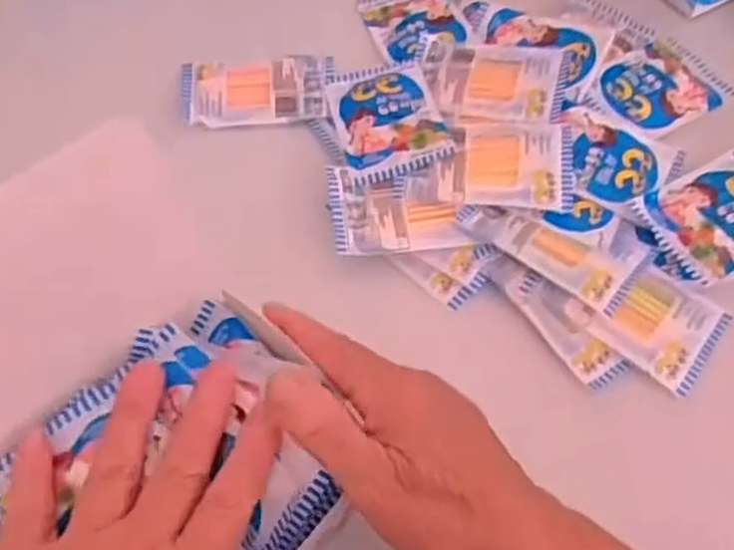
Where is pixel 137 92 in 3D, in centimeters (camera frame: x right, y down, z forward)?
(-19.7, -15.7, 67.1)

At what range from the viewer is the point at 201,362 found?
33.8cm

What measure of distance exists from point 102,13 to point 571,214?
17.42 inches

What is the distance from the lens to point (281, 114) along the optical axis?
20.17 inches

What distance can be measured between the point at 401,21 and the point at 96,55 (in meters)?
0.271

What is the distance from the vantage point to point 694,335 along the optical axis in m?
0.421

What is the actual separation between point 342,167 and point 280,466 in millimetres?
214

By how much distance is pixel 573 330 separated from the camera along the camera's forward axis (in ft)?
1.387

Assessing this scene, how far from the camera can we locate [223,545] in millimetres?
288

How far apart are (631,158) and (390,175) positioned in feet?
0.482

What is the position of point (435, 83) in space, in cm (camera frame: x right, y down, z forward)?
(4.4, -12.5, 51.0)

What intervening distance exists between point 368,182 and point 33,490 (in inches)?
9.77

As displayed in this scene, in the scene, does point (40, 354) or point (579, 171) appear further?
point (579, 171)

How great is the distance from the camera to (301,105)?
516 mm

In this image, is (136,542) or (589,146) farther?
(589,146)

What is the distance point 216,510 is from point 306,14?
1.739ft

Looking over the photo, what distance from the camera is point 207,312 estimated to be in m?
0.360

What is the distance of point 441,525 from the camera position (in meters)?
0.279

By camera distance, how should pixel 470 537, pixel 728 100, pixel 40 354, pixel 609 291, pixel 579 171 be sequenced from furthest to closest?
pixel 728 100, pixel 579 171, pixel 609 291, pixel 40 354, pixel 470 537

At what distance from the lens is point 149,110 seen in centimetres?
67.4

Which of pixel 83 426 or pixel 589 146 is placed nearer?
pixel 83 426

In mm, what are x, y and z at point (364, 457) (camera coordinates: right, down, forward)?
(-1, 67, 287)

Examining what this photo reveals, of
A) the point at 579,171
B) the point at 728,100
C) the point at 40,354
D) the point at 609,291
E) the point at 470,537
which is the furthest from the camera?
the point at 728,100
